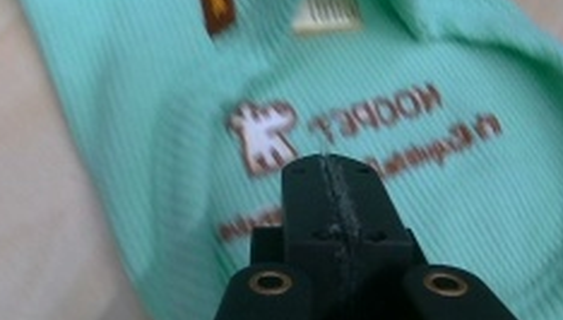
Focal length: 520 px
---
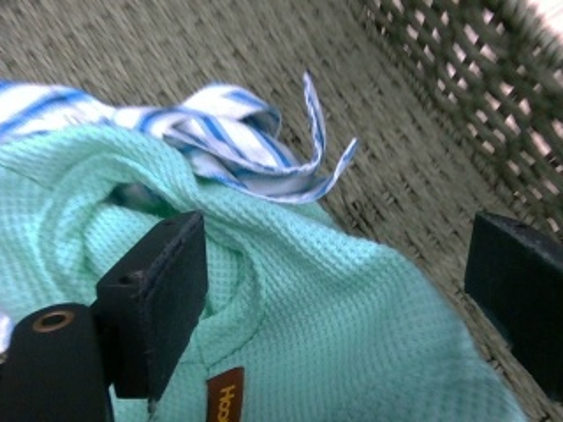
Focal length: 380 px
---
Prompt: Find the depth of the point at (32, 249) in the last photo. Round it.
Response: Roughly 13cm

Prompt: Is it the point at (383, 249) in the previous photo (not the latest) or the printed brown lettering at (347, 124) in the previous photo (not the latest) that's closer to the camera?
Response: The point at (383, 249) in the previous photo (not the latest)

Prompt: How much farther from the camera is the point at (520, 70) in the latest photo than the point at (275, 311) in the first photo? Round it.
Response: 5cm

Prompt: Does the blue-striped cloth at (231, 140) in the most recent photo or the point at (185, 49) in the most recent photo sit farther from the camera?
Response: The point at (185, 49) in the most recent photo

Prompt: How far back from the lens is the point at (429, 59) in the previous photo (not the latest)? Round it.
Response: Roughly 18cm

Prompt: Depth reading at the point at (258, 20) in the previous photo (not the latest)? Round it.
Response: Roughly 16cm

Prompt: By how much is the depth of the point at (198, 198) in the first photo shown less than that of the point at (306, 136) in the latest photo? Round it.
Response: 3cm

